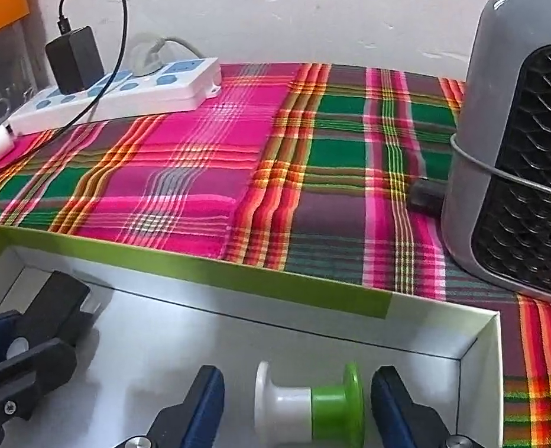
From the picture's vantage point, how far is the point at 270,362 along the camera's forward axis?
0.129 m

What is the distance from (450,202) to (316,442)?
109mm

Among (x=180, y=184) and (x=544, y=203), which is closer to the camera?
(x=544, y=203)

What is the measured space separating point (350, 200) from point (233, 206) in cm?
6.3

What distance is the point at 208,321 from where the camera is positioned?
143mm

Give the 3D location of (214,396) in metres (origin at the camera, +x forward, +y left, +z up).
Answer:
(0.102, 0.019, -0.052)

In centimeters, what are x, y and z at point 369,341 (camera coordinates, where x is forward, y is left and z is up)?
(12.8, -3.5, -4.4)

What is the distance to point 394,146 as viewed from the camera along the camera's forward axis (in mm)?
236

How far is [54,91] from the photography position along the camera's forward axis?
356 mm

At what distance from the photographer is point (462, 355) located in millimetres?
117

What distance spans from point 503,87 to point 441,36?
1.108ft

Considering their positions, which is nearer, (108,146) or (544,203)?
(544,203)

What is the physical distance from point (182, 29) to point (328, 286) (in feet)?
1.433

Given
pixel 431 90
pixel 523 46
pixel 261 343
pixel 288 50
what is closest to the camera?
pixel 523 46

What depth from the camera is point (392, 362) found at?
124 millimetres

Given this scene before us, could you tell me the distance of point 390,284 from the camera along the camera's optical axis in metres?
0.153

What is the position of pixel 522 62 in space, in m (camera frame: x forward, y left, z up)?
(0.085, -0.073, 0.054)

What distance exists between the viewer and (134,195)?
0.215 metres

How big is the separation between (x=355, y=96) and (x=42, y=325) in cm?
28.1

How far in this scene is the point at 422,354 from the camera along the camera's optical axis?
4.89 inches

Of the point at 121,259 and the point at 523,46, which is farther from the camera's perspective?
the point at 121,259

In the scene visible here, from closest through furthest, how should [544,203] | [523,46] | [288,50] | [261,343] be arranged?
[523,46]
[544,203]
[261,343]
[288,50]

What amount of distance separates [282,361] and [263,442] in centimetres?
3.4
